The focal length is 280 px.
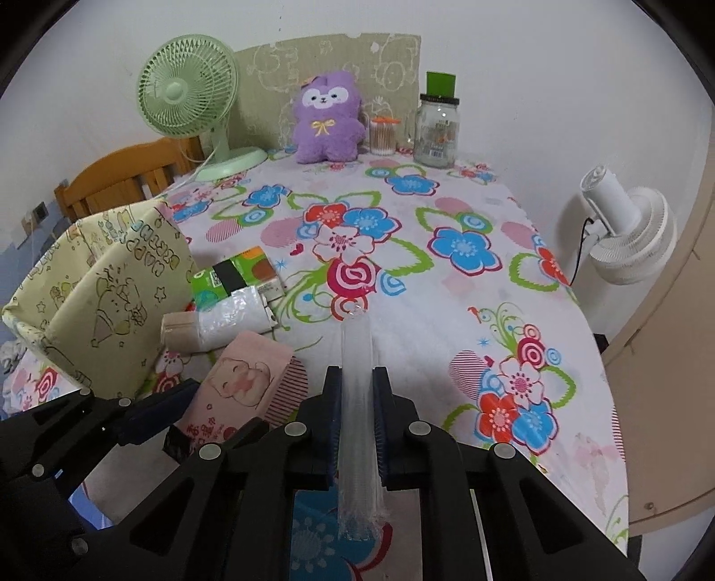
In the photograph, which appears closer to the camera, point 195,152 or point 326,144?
point 326,144

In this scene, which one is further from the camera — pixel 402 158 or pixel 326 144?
pixel 402 158

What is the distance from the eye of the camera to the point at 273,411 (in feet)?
0.444

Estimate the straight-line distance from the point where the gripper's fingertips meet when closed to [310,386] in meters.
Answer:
0.055

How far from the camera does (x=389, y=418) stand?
0.086 meters

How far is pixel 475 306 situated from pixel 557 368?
0.089m

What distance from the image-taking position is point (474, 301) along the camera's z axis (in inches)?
8.65

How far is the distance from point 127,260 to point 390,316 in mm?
203

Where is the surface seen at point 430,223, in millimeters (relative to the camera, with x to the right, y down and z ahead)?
(88, -97, 305)

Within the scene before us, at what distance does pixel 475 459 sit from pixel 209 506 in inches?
2.95

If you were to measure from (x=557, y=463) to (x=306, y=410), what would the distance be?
0.542 feet

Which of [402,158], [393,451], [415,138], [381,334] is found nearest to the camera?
[393,451]

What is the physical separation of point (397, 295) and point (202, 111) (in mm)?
463

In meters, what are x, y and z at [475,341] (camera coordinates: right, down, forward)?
(0.090, 0.026, 0.193)

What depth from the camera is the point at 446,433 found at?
2.98 inches

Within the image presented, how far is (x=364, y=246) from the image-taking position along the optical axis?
27.4 cm

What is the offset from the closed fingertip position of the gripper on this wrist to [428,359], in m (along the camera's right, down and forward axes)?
(0.049, 0.000, 0.055)

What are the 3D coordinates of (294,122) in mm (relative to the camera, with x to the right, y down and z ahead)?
(-143, -431, 530)

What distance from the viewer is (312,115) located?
42.2cm

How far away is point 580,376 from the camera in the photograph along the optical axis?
0.531ft

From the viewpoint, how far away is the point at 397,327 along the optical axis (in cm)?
20.3

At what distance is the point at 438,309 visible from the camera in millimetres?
215

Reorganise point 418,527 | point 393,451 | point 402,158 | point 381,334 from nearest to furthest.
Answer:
point 393,451 → point 418,527 → point 381,334 → point 402,158

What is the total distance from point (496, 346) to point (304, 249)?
200 millimetres

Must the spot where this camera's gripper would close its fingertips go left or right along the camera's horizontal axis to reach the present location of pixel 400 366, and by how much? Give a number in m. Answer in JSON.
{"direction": "right", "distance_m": 0.029}

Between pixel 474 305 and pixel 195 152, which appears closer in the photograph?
pixel 474 305

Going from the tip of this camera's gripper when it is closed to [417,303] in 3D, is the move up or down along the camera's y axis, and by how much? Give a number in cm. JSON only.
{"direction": "up", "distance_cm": 3.9}
